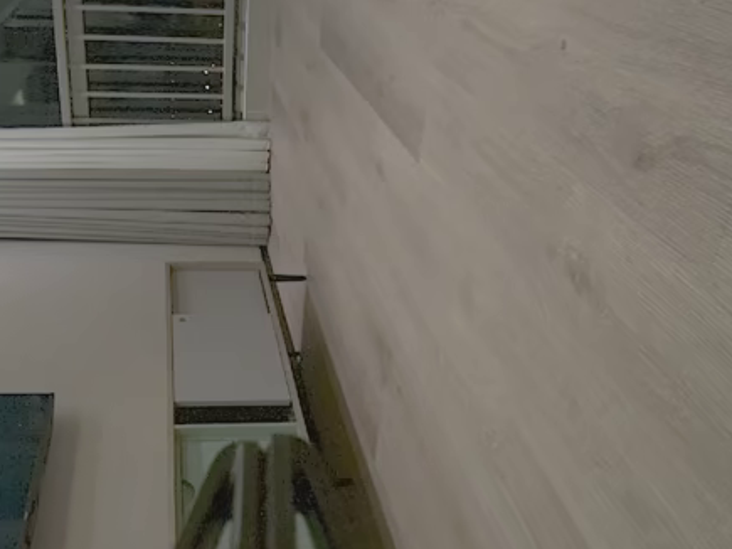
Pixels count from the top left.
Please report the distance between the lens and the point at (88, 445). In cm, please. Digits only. 252.6
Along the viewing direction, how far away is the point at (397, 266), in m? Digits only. 1.912
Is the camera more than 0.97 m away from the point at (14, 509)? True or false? True.
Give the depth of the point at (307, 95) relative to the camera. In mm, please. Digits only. 3114
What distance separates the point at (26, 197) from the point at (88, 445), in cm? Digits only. 185.9
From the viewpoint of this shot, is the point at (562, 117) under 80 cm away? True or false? False.
